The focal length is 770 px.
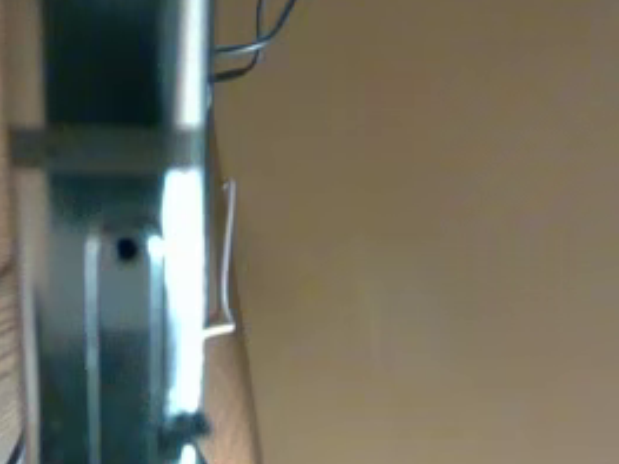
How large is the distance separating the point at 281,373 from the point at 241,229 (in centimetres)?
19.2

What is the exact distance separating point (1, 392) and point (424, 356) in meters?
0.704

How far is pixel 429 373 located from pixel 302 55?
0.415 meters

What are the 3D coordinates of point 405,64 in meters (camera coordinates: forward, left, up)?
(0.933, -0.108, 0.196)

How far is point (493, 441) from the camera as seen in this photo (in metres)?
0.988

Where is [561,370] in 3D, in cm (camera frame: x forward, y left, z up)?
(96.6, -28.0, -15.9)

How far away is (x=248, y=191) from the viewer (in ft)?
3.204

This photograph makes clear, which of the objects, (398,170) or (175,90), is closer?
(175,90)

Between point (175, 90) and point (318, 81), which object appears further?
point (318, 81)

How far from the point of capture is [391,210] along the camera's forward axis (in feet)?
3.143

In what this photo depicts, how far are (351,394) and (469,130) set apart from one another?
351 mm

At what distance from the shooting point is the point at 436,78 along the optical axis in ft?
3.056

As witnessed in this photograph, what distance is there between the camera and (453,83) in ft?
3.051

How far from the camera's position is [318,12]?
3.079ft

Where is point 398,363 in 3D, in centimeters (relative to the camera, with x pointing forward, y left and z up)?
(98.6, -10.3, -16.1)

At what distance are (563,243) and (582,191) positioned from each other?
0.061m

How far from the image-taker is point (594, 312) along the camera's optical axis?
952mm

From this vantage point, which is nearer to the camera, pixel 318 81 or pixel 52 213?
pixel 52 213

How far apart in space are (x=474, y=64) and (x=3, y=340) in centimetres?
70.9

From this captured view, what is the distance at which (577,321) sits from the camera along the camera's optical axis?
955mm

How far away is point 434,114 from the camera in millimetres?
937
